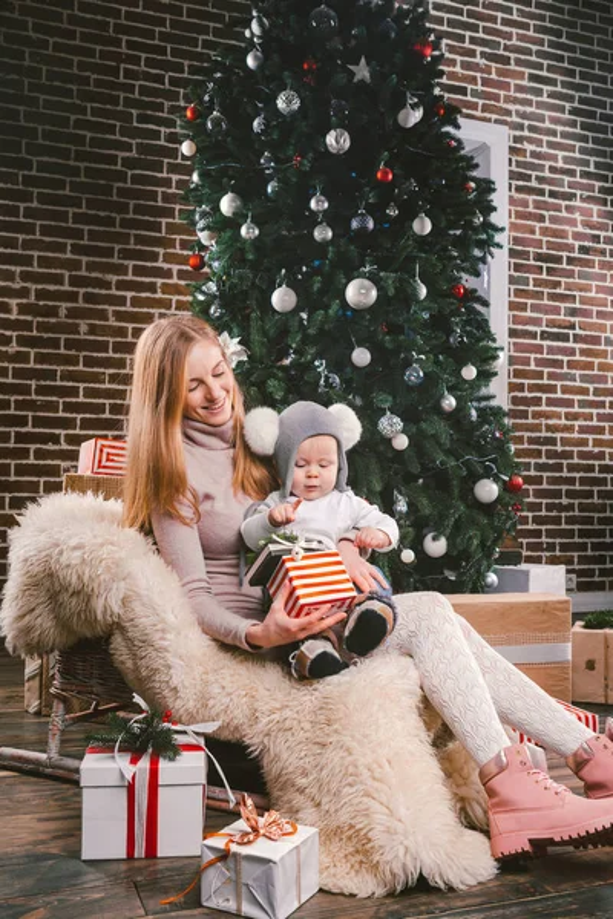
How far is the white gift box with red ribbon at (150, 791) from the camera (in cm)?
146.5
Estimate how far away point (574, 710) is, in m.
1.73
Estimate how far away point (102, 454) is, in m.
2.66
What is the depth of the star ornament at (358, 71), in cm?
291.6
